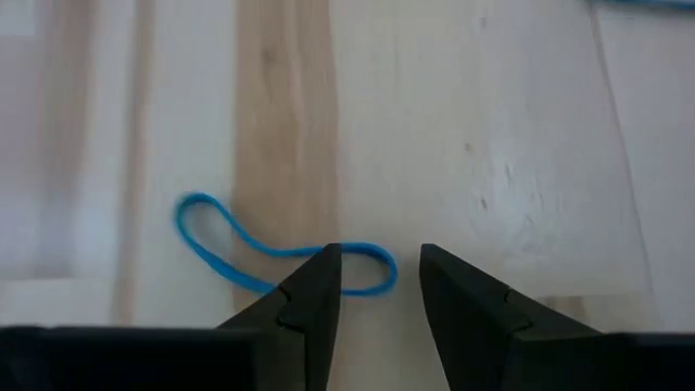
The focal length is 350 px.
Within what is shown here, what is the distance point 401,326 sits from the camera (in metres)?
0.113

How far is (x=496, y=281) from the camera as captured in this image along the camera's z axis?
77 mm

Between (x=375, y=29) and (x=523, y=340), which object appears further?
(x=375, y=29)

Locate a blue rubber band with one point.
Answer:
[272, 252]

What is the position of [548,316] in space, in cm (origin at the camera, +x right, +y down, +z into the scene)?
(3.5, 2.1, 6.2)

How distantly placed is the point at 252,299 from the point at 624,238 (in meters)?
0.122

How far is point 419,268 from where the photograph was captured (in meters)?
0.114

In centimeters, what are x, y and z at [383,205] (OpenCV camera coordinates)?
(1.2, 0.2, 12.0)

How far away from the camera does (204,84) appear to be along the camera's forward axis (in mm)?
136

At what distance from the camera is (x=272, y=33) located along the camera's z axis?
0.448 ft

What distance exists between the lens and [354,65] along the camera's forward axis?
130mm

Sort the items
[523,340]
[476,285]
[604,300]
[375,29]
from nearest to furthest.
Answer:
[523,340]
[476,285]
[604,300]
[375,29]

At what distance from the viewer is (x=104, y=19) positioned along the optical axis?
0.146m

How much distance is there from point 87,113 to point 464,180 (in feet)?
0.481

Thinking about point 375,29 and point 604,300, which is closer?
point 604,300

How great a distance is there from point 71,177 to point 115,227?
2.9 cm

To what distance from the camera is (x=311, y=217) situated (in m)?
0.122

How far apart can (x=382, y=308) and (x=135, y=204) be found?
97 millimetres
